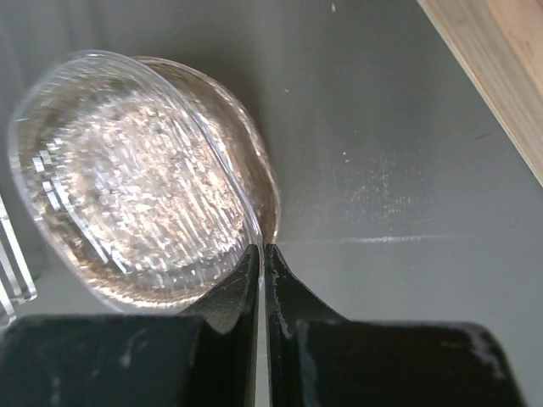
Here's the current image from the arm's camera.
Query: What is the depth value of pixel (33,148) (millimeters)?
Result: ~182 mm
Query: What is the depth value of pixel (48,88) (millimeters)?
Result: ~167 mm
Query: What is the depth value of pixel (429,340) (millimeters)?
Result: ~32 mm
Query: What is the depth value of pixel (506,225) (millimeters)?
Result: ~218 mm
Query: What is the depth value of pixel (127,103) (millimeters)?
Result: ~171 mm
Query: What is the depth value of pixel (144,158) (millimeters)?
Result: ~185 mm
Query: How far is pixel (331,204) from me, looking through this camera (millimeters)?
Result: ~224 mm
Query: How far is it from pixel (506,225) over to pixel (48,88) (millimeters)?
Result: ~283 mm
